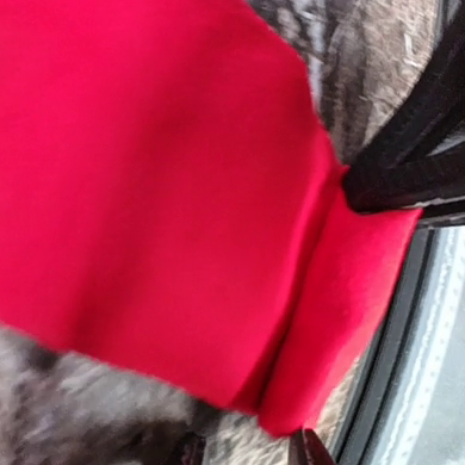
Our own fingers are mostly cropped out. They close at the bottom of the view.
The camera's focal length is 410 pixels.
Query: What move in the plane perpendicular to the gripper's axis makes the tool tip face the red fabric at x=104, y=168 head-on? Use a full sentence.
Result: Centering the claw on the red fabric means moving it 0.026 m left and 0.066 m up.
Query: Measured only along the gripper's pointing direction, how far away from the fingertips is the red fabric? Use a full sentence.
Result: To be level with the red fabric, the gripper must still advance 0.005 m.
